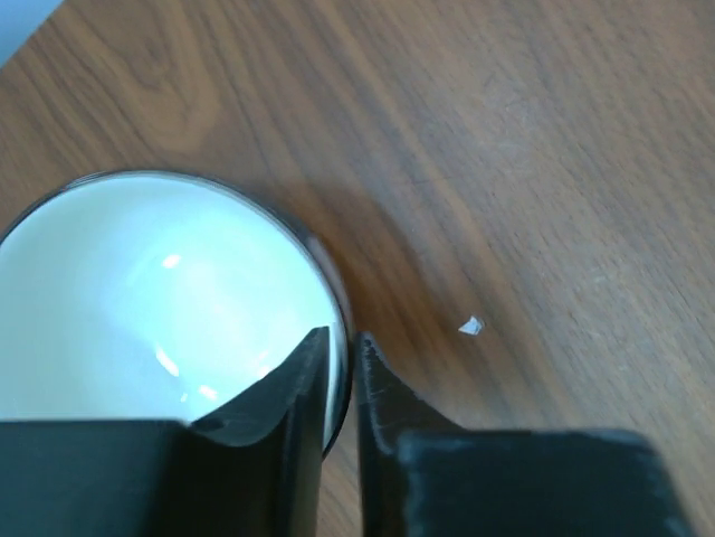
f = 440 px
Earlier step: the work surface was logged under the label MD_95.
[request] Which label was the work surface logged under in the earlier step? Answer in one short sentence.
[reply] The work surface was logged under the label MD_95.
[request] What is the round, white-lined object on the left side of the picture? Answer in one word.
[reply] Bowl
[request] So is the spot at (397, 424) further from the camera than 15 centimetres, would you say? Write 1 for yes and 0 for no.
[reply] 0
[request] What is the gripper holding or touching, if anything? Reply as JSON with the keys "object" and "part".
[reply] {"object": "white-lined bowl", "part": "rim"}
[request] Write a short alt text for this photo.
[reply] Gripper at a white-lined bowl on a wooden table
[request] Is distance camera to the spot at (360, 116) smaller than 13 centimetres? Write 1 for yes and 0 for no.
[reply] 0
